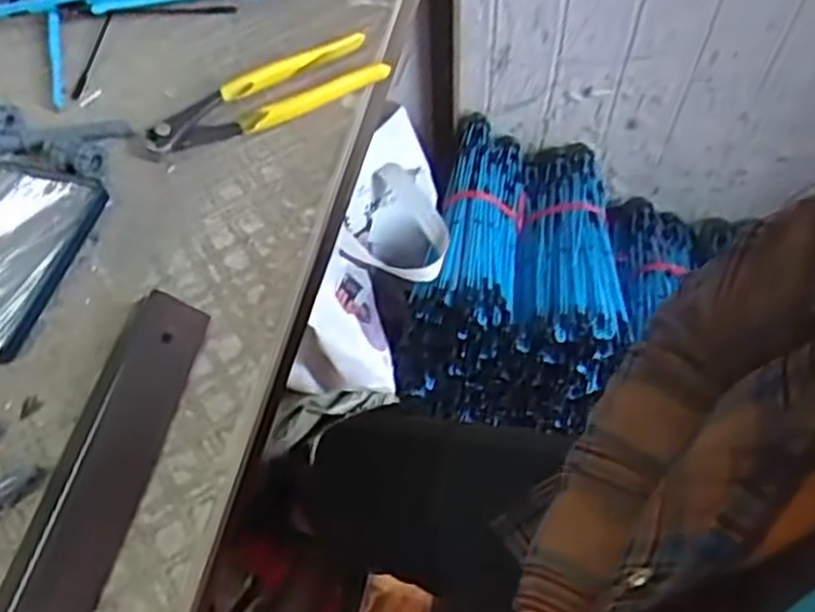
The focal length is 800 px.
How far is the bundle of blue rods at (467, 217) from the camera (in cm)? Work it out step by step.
Edges: (482, 115), (458, 311)
True span across the view ≈ 23.6 cm
Span in pixels = sqrt((482 - 458)^2 + (311 - 115)^2) = 197 px
Depth = focal length * true span / span in pixels = 800 * 23.6 / 197 = 95.8 cm
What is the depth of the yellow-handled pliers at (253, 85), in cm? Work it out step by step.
Edges: (152, 152), (377, 63)
True span across the view ≈ 16.1 cm
Span in pixels = sqrt((377 - 152)^2 + (152 - 63)^2) = 242 px
Depth = focal length * true span / span in pixels = 800 * 16.1 / 242 = 53.2 cm
